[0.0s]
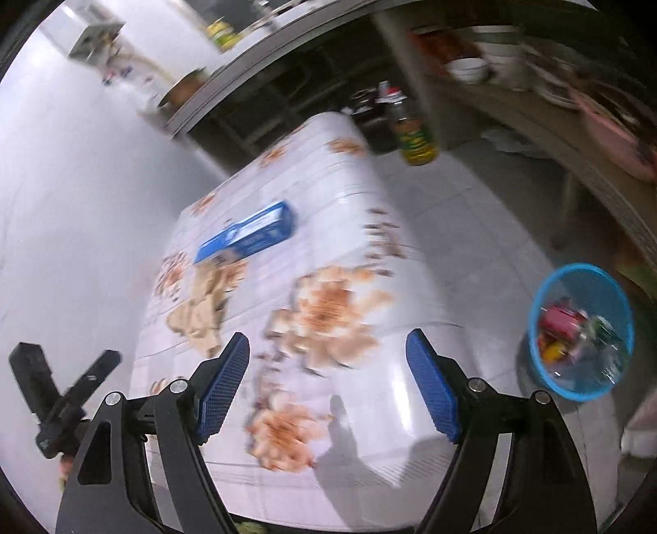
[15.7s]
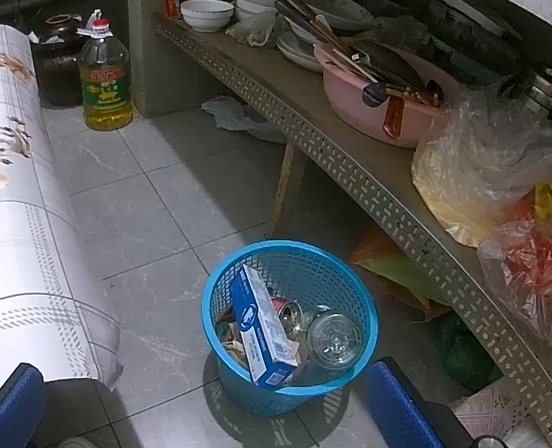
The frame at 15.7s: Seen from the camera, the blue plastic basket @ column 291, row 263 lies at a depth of 25.2 in.
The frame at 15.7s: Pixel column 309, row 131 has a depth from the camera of 24.4 in.
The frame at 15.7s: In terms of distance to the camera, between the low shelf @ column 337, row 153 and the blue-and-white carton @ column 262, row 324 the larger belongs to the low shelf.
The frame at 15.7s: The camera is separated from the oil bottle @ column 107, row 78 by 40.0 in.
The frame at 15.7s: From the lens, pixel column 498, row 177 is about 16.5 in away.
